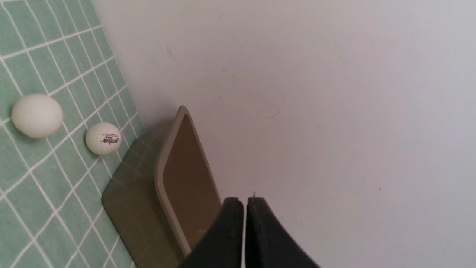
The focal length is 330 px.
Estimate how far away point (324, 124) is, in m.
0.570
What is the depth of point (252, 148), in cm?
60.1
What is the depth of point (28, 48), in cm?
33.9
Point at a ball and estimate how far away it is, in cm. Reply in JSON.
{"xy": [37, 112], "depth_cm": 29.5}
